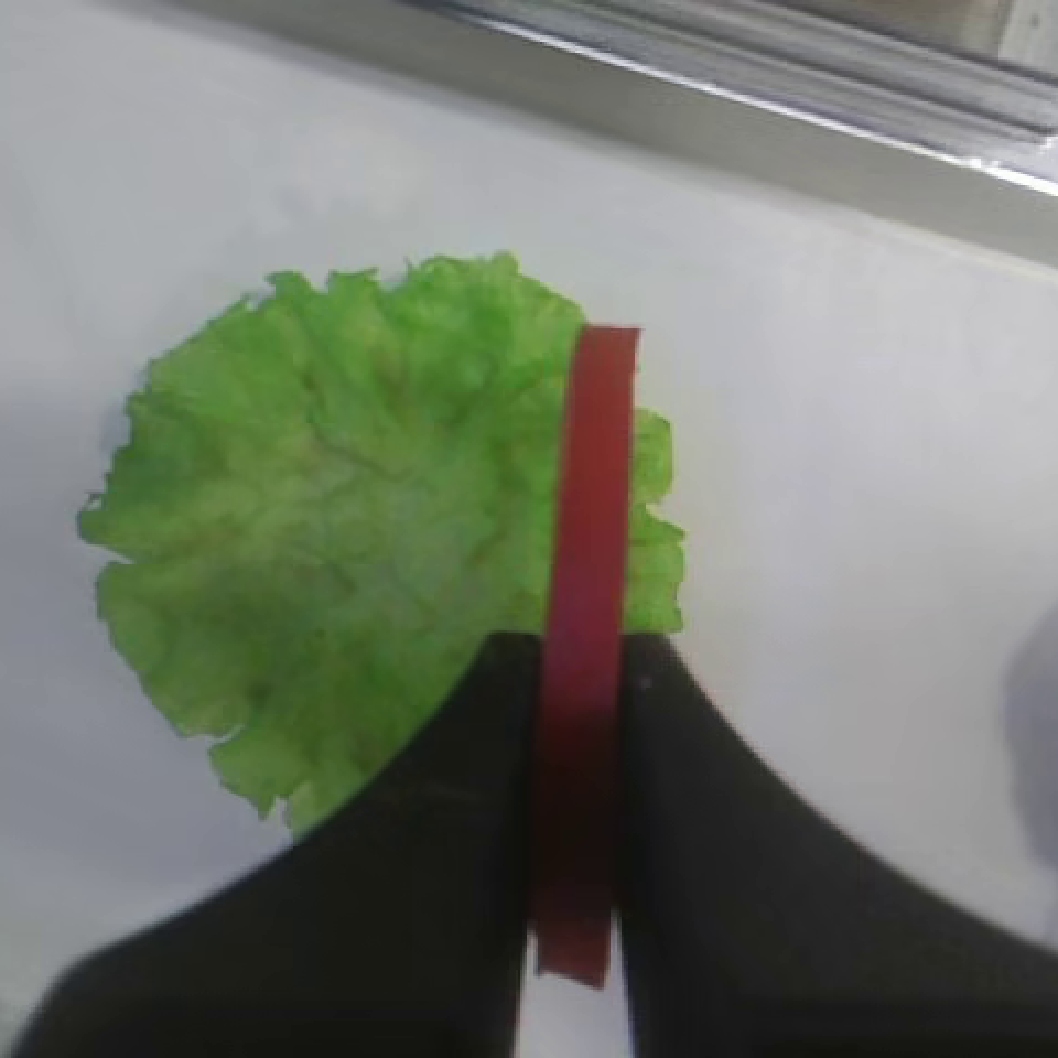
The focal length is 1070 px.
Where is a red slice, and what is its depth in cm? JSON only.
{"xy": [578, 726], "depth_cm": 10.4}
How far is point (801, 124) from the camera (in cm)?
22.8
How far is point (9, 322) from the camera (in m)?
0.238
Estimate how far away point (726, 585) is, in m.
0.238
